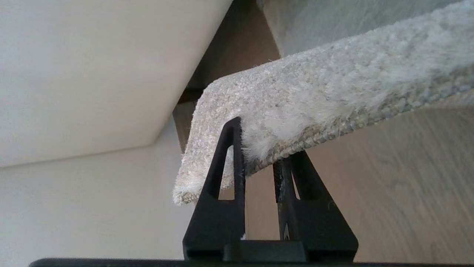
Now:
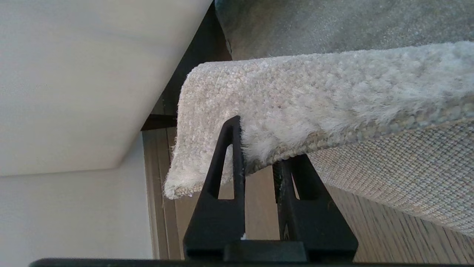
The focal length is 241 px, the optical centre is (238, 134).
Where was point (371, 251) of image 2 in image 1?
[450, 178]
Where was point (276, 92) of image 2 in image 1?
moved
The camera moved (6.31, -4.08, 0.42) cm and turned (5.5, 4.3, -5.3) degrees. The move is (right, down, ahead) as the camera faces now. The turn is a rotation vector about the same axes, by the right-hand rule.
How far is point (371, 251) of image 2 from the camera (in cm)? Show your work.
Same point in image 1: (450, 178)
Lens distortion: small
Corrected for the turn = (450, 178) rotated by (-5.5, -4.3, 5.3) degrees = (419, 217)
Shift in x = 419 − 371 = 48 px
Pixels from centre = 419 − 238 = 181 px
Depth = (focal length × move right − pixels from centre × move ahead) ÷ shift = (241 × 6.31 − 181 × 0.42) ÷ 48 = (1520.71 − 76.02) ÷ 48 = 1444.69 ÷ 48 = 30.1 cm
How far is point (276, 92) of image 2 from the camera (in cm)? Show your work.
Same point in image 1: it moved, so can't triangulate
Depth ≈ 13.4 cm
